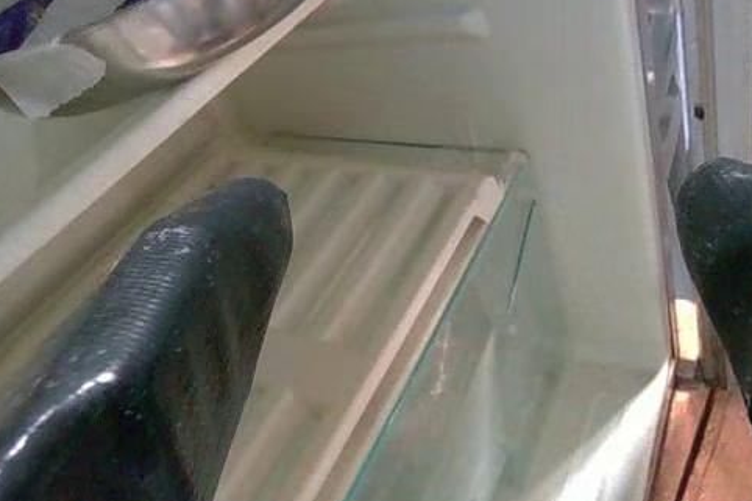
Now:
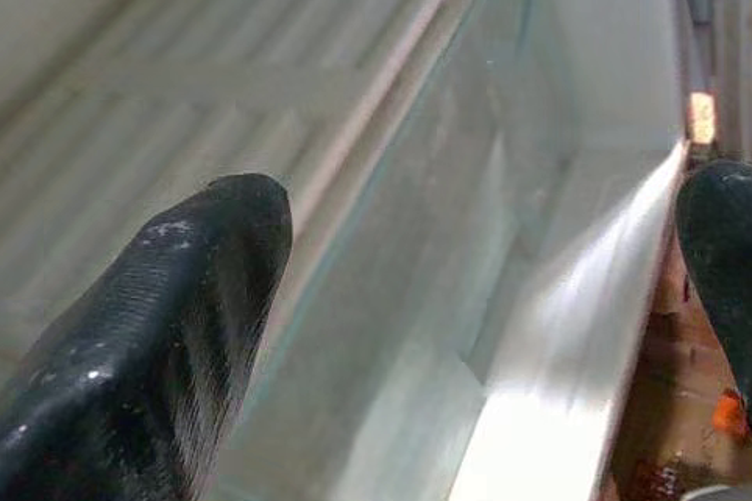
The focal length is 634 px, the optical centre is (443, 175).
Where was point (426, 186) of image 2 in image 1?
[417, 448]
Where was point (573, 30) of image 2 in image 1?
[565, 257]
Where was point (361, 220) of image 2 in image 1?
out of view
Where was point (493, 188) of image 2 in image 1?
[482, 424]
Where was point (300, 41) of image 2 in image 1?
[304, 300]
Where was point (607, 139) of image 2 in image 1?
[595, 353]
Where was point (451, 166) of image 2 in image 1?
[442, 419]
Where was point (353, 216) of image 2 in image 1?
out of view
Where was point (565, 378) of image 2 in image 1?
out of view
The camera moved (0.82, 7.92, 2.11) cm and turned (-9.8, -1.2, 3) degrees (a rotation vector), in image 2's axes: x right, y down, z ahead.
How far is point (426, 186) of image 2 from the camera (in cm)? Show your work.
Match in image 1: (417, 448)
Lens distortion: small
Corrected for the turn = (417, 448) rotated by (9.8, 1.2, -3) degrees = (442, 328)
Disparity in y = 328 - 186 = 142 px
Pixels from centre = 328 - 175 = 153 px
Depth = (focal length * move down - pixels from centre * move ahead) / disparity = (634 * 7.92 - 153 * 2.11) / 142 = (5021.28 - 322.83) / 142 = 4698.45 / 142 = 33.1 cm
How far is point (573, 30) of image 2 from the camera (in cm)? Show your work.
Match in image 1: (565, 257)
Lens distortion: small
Corrected for the turn = (565, 257) rotated by (9.8, 1.2, -3) degrees = (579, 141)
Disparity in y = 141 - 30 = 111 px
Pixels from centre = 141 - 175 = -34 px
Depth = (focal length * move down - pixels from centre * move ahead) / disparity = (634 * 7.92 - (-34) * 2.11) / 111 = (5021.28 - (-71.74)) / 111 = 5093.02 / 111 = 45.9 cm
